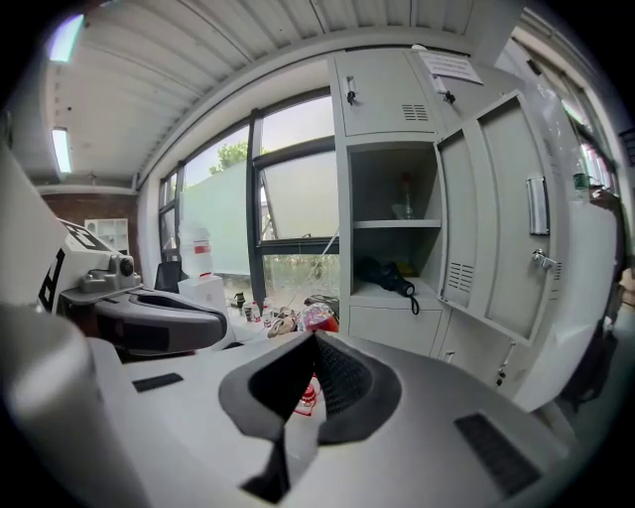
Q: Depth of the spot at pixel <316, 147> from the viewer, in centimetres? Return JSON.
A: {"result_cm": 108.6}
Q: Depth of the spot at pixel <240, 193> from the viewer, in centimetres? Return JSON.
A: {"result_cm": 141.3}
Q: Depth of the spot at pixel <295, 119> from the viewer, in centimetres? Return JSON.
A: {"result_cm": 115.2}
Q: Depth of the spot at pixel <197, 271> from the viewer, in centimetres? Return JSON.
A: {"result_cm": 98.2}
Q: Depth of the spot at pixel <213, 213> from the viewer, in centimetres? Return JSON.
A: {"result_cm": 158.4}
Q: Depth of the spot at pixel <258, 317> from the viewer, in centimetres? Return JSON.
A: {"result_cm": 124.7}
